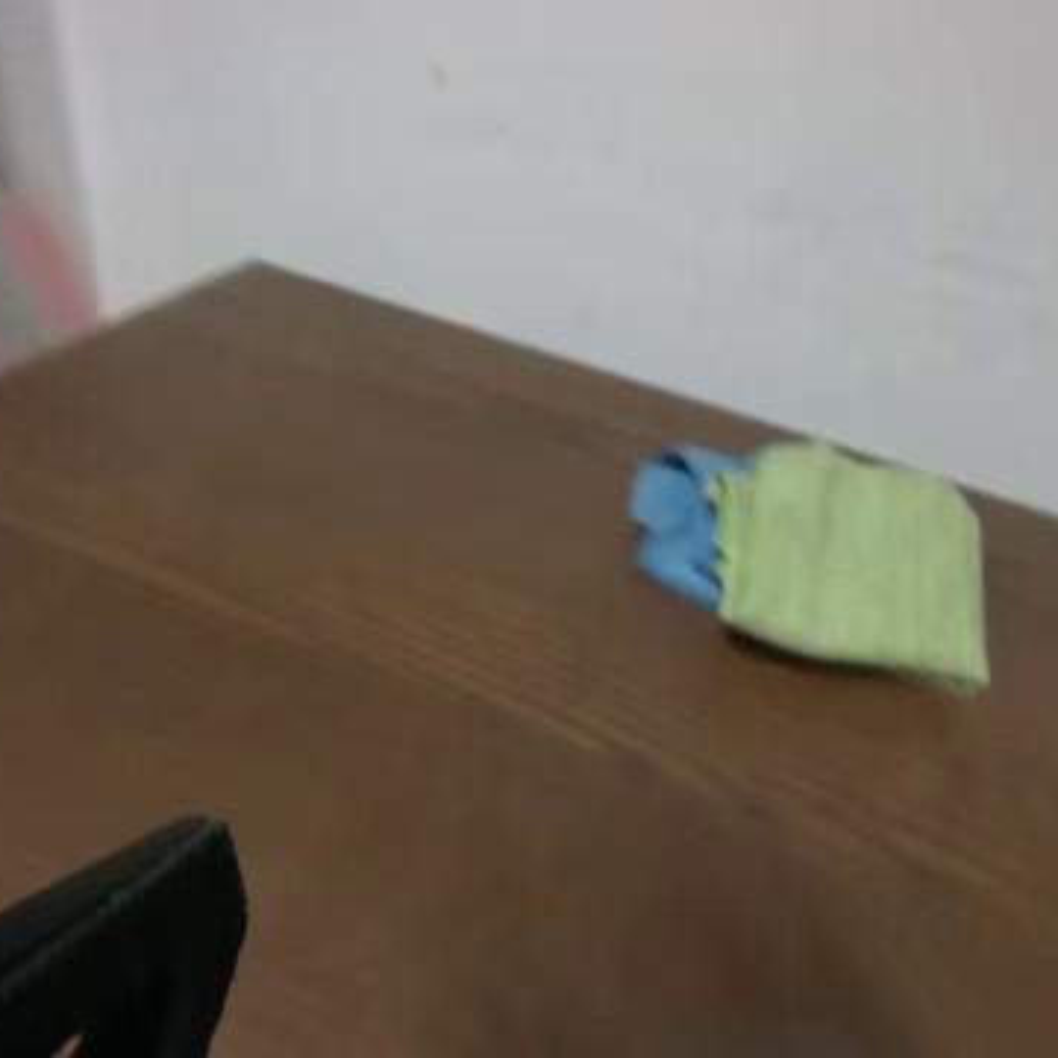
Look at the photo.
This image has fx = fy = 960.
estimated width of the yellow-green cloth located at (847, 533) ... 14.6 cm
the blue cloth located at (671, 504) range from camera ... 55.7 cm
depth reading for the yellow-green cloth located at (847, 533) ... 51.4 cm
